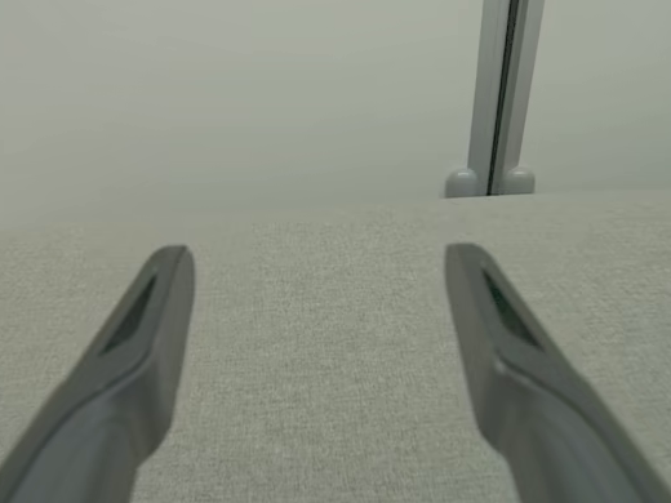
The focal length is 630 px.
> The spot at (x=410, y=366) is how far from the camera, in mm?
301 mm.
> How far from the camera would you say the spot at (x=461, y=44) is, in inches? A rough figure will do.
About 28 in from the camera.
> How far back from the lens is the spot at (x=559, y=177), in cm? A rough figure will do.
About 83 cm from the camera.
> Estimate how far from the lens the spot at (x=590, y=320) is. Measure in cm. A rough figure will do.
Somewhere near 33 cm.
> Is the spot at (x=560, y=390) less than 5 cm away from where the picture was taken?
No
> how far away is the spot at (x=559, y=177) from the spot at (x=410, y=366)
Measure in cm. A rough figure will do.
They're about 61 cm apart.
